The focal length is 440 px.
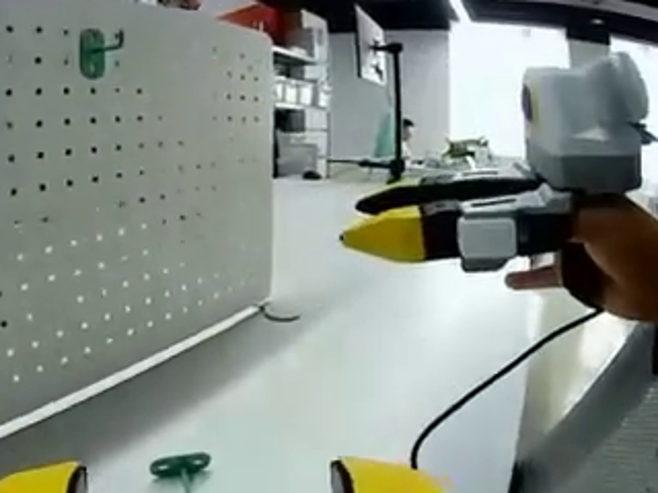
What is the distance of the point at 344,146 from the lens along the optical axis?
17.843ft

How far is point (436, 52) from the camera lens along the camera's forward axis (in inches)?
201.32

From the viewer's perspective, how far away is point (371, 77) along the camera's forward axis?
6.792 feet

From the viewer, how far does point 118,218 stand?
35.5cm

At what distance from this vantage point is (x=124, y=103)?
338 mm

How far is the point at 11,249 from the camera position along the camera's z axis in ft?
0.86

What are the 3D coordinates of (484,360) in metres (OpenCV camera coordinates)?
(0.193, 0.130, 0.489)

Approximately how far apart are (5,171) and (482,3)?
18.712 feet

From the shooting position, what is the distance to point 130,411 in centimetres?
34.0

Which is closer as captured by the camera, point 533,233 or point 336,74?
point 533,233

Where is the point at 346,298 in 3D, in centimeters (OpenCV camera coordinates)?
(2.7, 7.8, 65.5)

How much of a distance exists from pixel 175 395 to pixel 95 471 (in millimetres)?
123

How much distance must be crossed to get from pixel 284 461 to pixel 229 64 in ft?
1.34

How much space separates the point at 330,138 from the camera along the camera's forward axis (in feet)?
17.48

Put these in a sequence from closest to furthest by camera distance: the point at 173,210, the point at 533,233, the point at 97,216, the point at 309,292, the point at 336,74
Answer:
the point at 533,233 < the point at 97,216 < the point at 173,210 < the point at 309,292 < the point at 336,74

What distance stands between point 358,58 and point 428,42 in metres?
3.87

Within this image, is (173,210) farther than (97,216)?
Yes

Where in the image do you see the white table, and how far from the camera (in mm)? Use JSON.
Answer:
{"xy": [367, 346], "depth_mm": 511}
